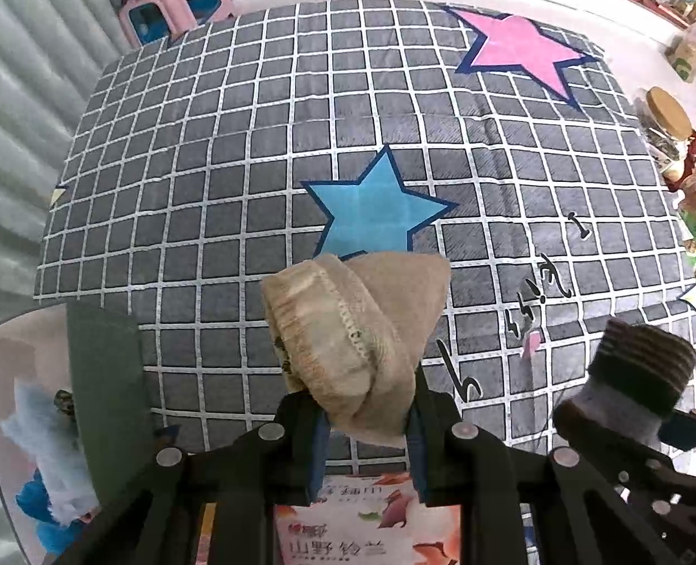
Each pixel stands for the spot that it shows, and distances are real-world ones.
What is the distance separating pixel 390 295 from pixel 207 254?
0.23m

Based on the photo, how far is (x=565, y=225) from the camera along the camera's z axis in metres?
0.27

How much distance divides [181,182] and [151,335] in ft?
0.50

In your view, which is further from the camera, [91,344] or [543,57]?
[543,57]

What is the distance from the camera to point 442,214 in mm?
284

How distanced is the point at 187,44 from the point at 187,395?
45.2 cm

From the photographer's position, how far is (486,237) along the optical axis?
0.28 metres

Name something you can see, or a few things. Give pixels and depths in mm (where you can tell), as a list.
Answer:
- printed box [364, 546]: 170 mm
- bed [242, 136]: 311 mm
- pale bin [3, 375]

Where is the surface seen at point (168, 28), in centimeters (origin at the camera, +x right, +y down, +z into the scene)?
(-72.8, -99.9, 92.7)

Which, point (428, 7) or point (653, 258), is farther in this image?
point (428, 7)

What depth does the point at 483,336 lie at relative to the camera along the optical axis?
257 mm

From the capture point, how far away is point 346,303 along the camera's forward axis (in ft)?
0.32

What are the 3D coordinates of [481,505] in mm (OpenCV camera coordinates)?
(26, 45, 53)

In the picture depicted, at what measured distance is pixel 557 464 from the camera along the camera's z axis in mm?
60

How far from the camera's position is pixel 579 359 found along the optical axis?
9.62 inches

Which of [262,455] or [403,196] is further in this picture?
[403,196]

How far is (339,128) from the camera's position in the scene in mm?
307

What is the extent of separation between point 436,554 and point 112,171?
48.6 centimetres
